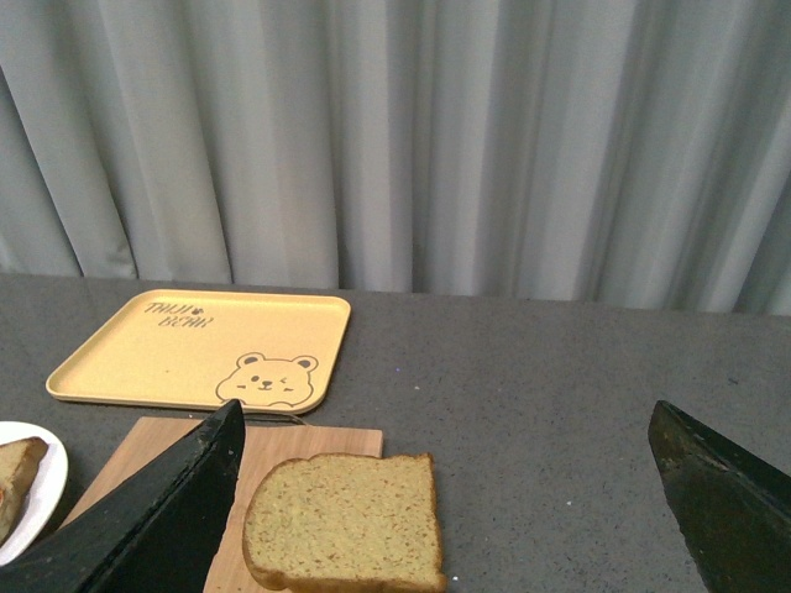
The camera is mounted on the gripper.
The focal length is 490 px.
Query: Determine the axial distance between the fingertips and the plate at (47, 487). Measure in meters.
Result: 0.193 m.
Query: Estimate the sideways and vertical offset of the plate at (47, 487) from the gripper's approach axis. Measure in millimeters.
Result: You'd move 294 mm to the left and 261 mm down.
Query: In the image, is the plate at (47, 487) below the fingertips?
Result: Yes.
